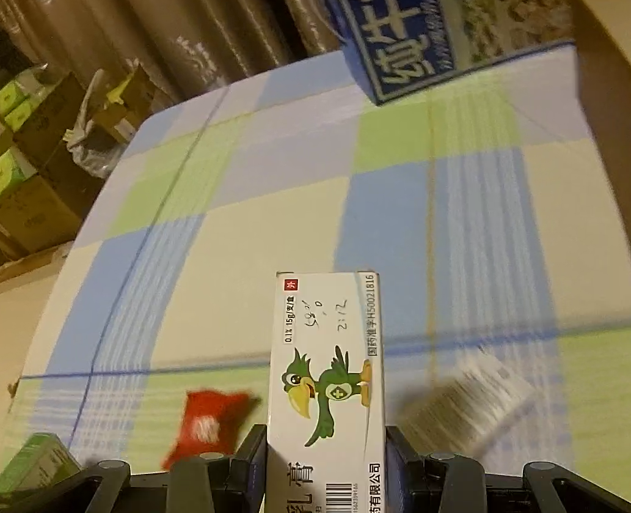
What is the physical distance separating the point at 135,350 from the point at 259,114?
0.317 meters

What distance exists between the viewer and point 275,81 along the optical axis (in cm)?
58.8

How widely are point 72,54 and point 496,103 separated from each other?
1702mm

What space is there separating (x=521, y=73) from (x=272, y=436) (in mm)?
438

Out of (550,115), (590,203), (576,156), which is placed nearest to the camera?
(590,203)

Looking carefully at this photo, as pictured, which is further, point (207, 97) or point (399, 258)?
point (207, 97)

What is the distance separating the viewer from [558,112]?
1.166ft

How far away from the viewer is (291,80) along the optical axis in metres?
0.574

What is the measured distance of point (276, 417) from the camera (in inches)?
5.06

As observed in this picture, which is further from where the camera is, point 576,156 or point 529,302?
point 576,156

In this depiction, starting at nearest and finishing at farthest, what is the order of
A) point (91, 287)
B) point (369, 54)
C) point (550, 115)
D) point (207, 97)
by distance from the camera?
point (550, 115), point (369, 54), point (91, 287), point (207, 97)

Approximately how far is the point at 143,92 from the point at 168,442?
3.327 ft

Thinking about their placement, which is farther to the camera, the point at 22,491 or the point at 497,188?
the point at 497,188

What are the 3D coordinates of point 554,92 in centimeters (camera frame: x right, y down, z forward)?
(22.3, -16.5, 37.6)

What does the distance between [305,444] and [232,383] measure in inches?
7.32

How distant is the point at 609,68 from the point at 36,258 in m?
1.409

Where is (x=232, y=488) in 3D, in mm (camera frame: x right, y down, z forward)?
(-19, 52, 92)

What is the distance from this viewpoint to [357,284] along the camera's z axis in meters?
0.152

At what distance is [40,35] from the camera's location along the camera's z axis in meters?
1.455

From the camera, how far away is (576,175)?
303mm

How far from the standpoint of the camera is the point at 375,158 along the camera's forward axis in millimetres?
397

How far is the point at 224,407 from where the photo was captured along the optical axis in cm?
26.7

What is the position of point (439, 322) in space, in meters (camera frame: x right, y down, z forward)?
(0.075, 0.039, 0.270)
